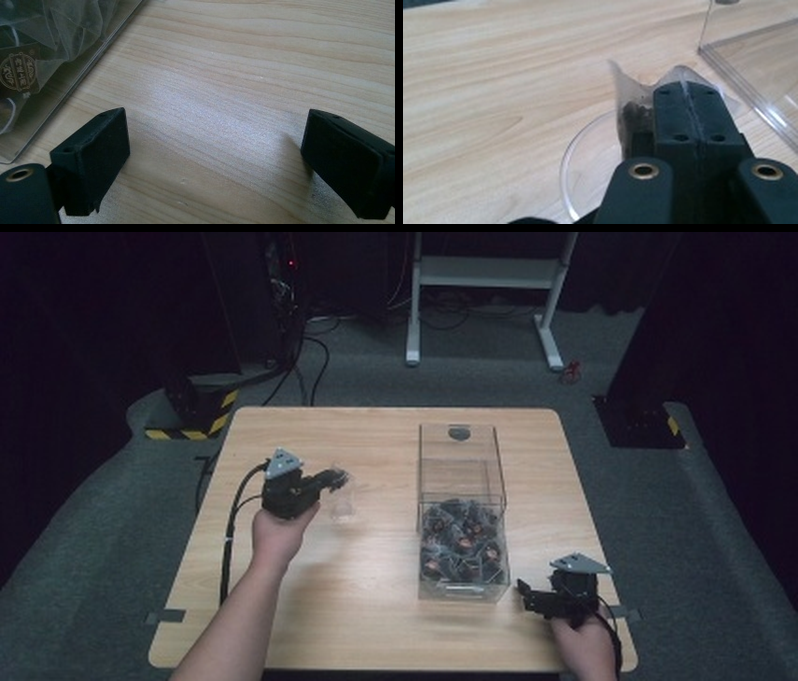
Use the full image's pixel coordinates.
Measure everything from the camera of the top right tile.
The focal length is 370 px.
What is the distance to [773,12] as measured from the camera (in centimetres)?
24.3

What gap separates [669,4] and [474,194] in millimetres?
281

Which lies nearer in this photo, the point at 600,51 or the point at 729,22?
the point at 729,22

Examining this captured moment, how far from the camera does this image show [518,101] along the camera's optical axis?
0.288 m

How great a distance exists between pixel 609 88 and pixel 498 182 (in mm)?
113

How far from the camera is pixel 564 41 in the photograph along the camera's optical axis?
1.119 ft

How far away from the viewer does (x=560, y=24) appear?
1.174 feet

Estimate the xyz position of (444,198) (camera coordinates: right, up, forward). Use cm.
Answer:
(-9.3, -5.1, 23.4)

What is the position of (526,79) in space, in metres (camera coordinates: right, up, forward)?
(-0.059, 0.026, 0.305)

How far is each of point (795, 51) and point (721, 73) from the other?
0.275 ft

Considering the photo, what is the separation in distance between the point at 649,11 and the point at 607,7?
0.148ft

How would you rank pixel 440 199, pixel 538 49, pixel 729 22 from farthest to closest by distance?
pixel 538 49 → pixel 729 22 → pixel 440 199

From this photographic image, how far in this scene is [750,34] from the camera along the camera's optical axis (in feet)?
0.888

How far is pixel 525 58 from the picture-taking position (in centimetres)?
32.3

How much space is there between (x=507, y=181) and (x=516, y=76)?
0.097 metres

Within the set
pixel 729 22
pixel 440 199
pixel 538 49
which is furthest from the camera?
pixel 538 49

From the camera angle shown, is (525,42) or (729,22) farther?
(525,42)

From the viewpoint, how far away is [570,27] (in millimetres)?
355

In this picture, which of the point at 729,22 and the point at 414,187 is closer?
the point at 414,187

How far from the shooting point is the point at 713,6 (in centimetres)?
29.7

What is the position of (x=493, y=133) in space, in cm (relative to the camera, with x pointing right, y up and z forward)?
(-7.4, -1.5, 26.7)

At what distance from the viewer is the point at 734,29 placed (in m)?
0.283

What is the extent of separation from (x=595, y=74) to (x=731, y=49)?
0.386 ft
